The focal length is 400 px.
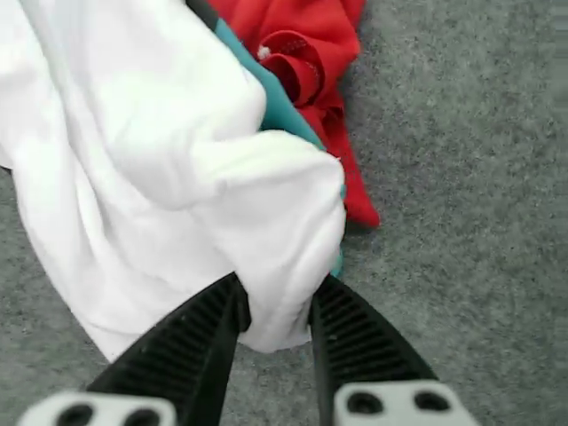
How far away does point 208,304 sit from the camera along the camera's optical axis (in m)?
0.109

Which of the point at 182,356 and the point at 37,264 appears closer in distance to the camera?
the point at 182,356

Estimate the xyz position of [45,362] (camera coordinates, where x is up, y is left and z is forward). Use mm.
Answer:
(-94, 141, 249)

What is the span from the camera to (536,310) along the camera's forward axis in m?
0.237

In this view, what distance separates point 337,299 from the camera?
11.0cm

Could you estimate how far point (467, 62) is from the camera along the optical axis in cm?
22.8

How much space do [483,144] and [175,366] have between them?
213mm

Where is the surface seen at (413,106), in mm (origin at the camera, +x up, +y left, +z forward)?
(58, -79, 231)

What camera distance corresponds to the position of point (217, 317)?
10.5cm

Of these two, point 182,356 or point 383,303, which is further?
point 383,303

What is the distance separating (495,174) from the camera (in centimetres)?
23.2

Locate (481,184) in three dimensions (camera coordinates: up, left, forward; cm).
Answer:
(1.5, -11.9, 23.3)

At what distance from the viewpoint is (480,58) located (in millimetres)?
227

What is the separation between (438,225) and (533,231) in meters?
0.054

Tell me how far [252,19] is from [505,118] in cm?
15.2

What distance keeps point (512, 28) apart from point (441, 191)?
0.321 ft

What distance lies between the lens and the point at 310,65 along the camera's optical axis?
7.08 inches

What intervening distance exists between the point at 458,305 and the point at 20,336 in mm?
265

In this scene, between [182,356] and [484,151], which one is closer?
[182,356]

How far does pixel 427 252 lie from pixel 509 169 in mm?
66

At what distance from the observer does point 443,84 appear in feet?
0.751
